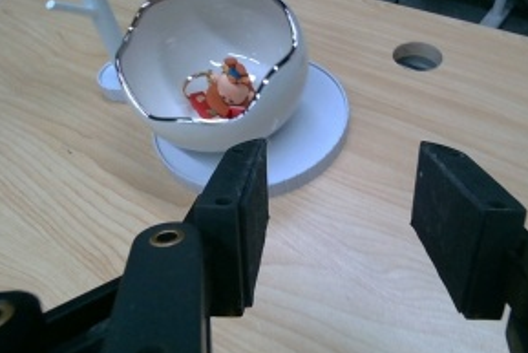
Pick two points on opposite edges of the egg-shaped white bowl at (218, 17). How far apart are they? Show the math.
Actual size ≈ 12.6 cm
Edge pixels: (126, 91), (300, 33)
Size in the image = √((300 − 126)² + (91 − 33)²) = 183 px
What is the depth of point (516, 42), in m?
0.411
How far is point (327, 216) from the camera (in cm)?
28.8
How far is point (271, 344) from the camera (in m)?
0.233
